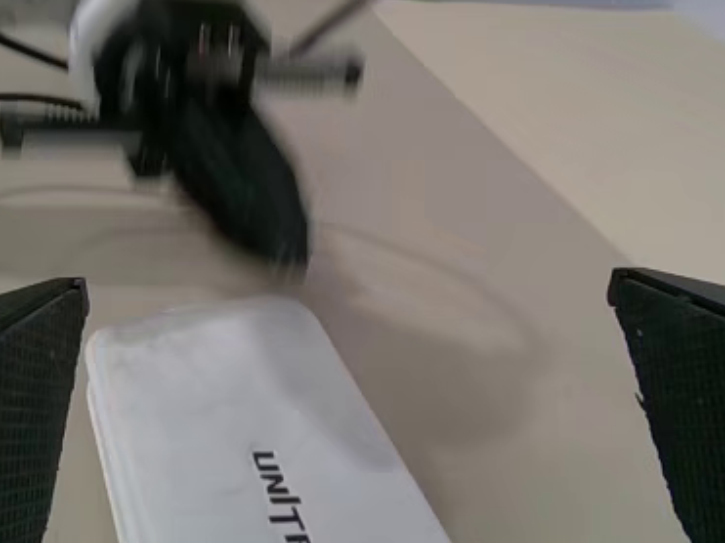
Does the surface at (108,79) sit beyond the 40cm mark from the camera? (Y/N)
N.
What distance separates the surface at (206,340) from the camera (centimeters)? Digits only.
29.8
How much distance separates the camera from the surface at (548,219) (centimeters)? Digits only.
45.3
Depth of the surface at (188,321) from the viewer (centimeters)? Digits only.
30.8
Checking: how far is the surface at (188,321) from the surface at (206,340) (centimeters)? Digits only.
1.6
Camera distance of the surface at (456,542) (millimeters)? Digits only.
257
